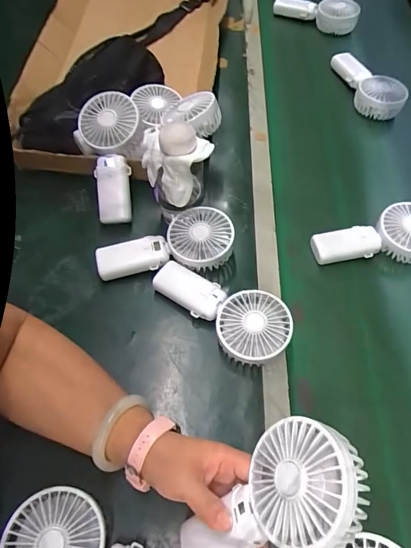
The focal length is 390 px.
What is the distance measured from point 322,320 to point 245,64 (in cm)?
52.2

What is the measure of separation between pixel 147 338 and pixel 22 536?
0.226 meters

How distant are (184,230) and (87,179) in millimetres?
180

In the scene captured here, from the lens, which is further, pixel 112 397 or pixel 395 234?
pixel 395 234

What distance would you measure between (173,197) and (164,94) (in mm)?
252

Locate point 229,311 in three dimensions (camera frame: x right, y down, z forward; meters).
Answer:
(0.029, 0.045, 0.465)

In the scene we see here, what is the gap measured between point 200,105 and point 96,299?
31.2 cm

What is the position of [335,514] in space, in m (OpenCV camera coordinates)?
(0.086, 0.158, 0.257)

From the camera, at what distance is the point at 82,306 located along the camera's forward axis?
0.507 m

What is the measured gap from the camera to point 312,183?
934 millimetres

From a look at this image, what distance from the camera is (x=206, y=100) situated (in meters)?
0.569

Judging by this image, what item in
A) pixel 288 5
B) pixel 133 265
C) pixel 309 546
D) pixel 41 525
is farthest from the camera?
pixel 288 5

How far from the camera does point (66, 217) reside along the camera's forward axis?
0.563 meters

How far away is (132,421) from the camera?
0.404m

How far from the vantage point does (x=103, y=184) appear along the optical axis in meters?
0.551

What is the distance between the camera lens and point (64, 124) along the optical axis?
594mm

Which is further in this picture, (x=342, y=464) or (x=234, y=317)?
(x=234, y=317)

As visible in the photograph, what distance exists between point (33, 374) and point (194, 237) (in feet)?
0.820

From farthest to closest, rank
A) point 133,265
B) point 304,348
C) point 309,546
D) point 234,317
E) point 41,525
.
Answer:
1. point 304,348
2. point 133,265
3. point 234,317
4. point 41,525
5. point 309,546

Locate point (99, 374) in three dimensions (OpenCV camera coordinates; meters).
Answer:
(-0.114, 0.108, 0.417)

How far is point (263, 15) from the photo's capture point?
90.4 centimetres

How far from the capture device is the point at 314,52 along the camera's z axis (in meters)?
0.840

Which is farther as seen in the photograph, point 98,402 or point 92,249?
point 92,249
